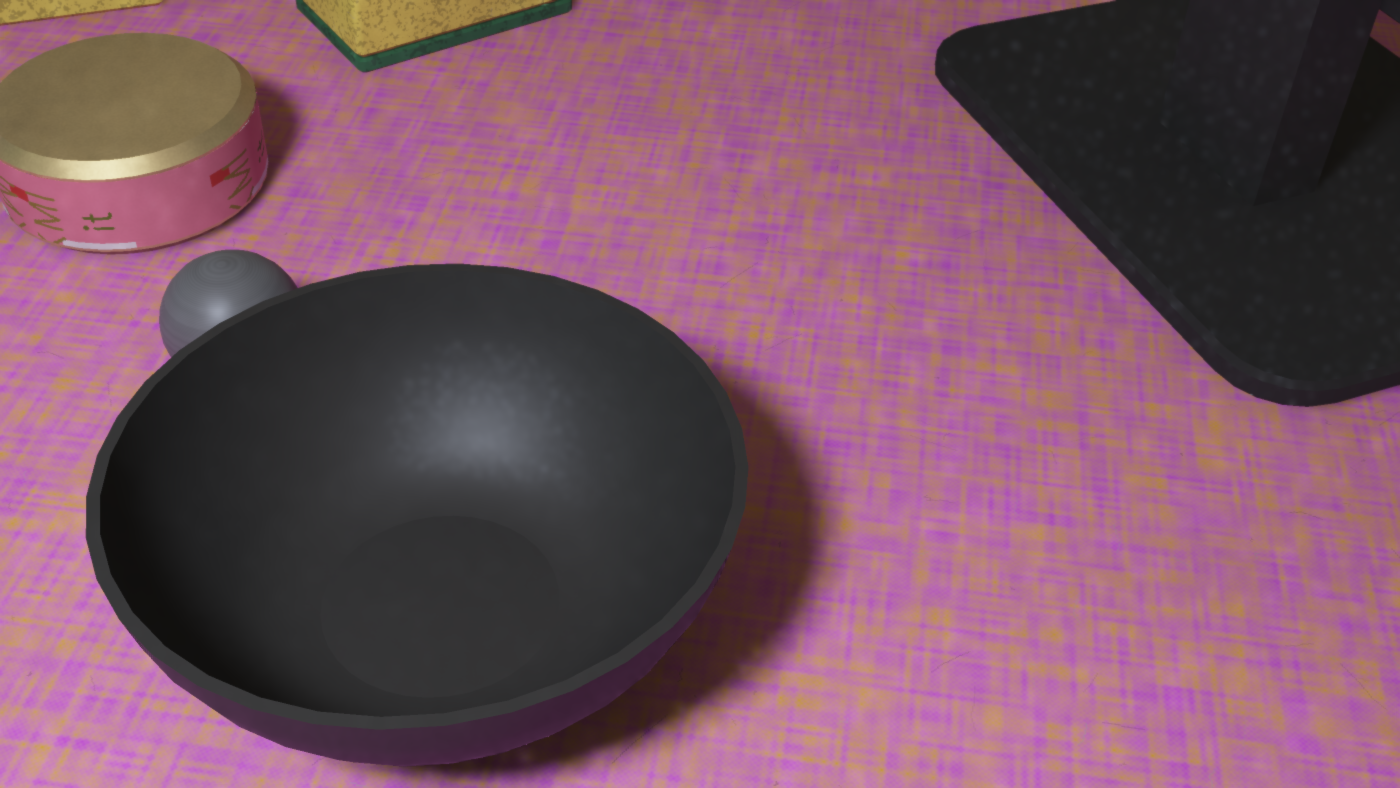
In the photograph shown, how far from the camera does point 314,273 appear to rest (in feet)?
1.630

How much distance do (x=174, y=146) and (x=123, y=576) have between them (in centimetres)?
18.4

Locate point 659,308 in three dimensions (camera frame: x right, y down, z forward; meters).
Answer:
(-0.012, -0.026, 0.490)

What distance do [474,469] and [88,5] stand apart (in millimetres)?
303

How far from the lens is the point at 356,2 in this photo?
566mm

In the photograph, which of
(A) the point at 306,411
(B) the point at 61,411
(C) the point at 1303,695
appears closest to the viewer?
(C) the point at 1303,695

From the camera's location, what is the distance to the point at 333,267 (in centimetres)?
50.0

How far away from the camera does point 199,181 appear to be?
1.618 feet

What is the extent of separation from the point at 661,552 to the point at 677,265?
141mm

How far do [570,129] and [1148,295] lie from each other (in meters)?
0.207

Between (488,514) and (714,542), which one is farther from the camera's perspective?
(488,514)

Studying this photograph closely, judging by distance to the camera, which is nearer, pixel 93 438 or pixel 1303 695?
pixel 1303 695

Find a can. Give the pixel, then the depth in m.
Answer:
(129,143), 0.485 m

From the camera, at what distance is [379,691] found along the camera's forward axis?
1.226 feet

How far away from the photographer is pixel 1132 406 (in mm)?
463

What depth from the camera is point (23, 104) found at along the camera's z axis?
49.9cm

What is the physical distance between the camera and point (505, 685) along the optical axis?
376 millimetres

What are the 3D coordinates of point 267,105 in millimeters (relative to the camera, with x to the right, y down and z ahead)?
(-155, -103, 568)
